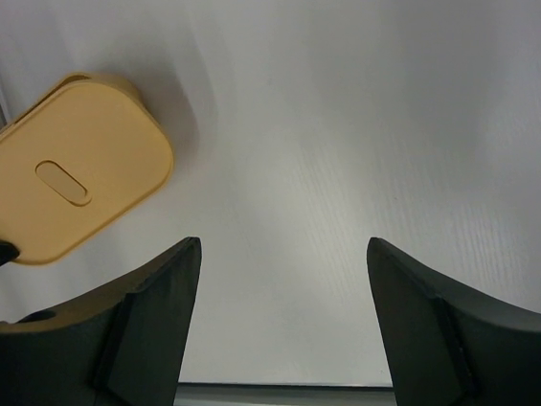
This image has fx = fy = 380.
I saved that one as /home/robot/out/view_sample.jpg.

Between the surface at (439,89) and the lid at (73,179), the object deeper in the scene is the lid at (73,179).
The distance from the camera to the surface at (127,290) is 93 millimetres.
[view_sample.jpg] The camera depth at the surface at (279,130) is 305 millimetres.
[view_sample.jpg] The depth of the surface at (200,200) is 359 millimetres.
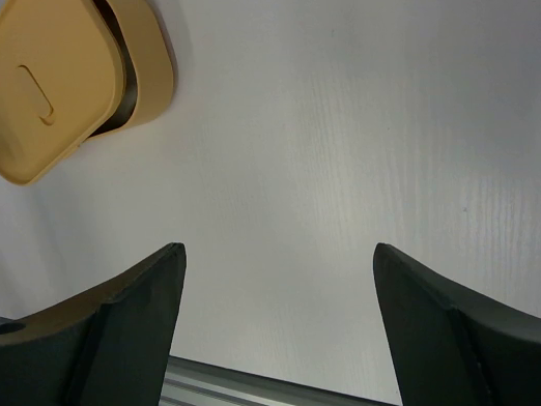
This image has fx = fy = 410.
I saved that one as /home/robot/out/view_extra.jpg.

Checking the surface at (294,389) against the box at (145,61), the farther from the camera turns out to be the surface at (294,389).
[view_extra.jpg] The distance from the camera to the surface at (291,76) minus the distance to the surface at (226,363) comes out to -136 millimetres.
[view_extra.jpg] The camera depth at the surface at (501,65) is 208 millimetres.
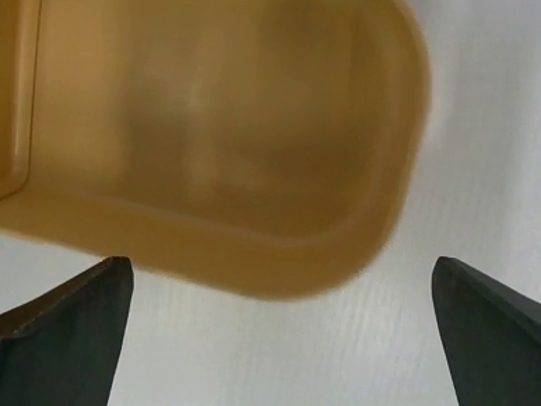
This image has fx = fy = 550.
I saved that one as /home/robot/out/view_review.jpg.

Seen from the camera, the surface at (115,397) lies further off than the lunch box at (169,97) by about 42 millimetres.
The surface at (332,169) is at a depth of 191 millimetres.
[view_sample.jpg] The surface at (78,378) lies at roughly 65 millimetres from the camera.
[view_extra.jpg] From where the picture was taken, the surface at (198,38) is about 283 millimetres away.
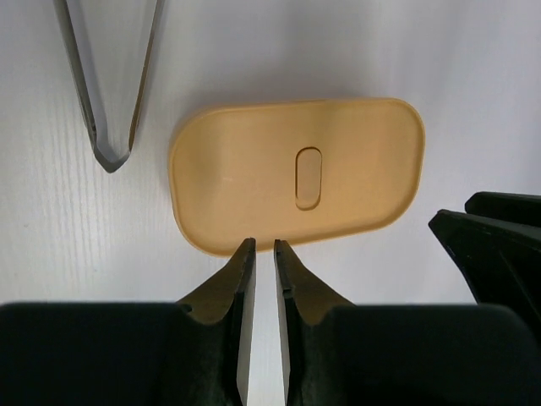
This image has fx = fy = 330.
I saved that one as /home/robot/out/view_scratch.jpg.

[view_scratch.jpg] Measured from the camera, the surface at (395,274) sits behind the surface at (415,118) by 118 millimetres.
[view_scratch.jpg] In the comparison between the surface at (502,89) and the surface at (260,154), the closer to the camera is the surface at (260,154).
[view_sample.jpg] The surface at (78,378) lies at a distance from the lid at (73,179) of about 272 millimetres.
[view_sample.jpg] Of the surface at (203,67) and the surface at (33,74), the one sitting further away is the surface at (33,74).
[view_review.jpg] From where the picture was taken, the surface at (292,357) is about 216 millimetres away.
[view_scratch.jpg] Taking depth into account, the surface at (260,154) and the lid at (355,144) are 70 millimetres apart.
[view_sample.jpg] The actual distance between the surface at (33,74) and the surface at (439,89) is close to 398 millimetres.
